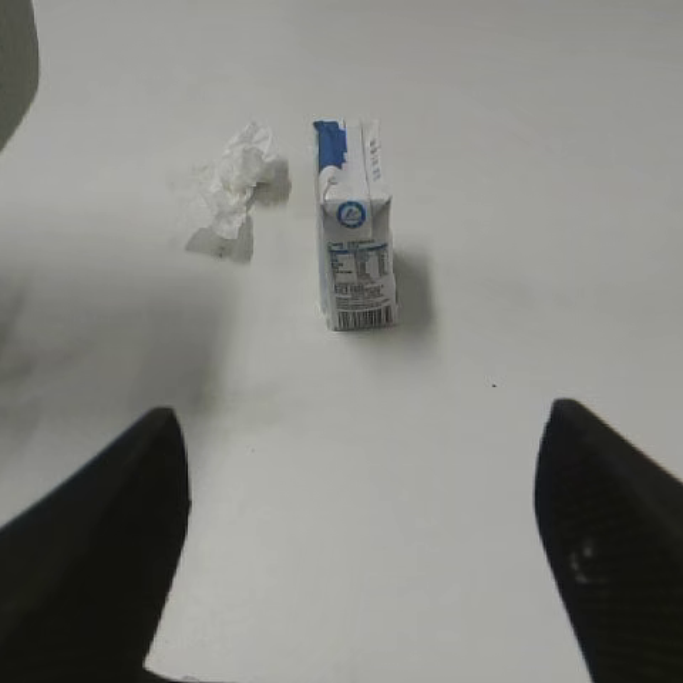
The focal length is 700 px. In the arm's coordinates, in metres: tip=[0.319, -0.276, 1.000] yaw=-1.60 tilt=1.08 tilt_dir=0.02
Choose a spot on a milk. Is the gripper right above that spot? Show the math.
Milk: at (357, 236)
Where the gripper would land: (405, 677)
Error right in the picture ≈ -0.011 m
Error up in the picture ≈ 0.170 m
Picture right, in the arm's axes = (cos(yaw), sin(yaw)) = (cos(-1.60), sin(-1.60)) = (-0.029, -1.000)
Picture up, in the arm's axes = (-sin(yaw), cos(yaw)) = (1.000, -0.029)
Move = error right × picture right + error up × picture up = -0.011 × (-0.029, -1.000) + 0.170 × (1.000, -0.029) = (0.170, 0.006) m
Target = tip + move = (0.319, -0.276) + (0.170, 0.006) = (0.489, -0.270) m
Length of the move = √(0.170² + 0.006²) = 0.170 m
Lined up (within 0.02 m)? 0.170 ≥ 0.02, so no
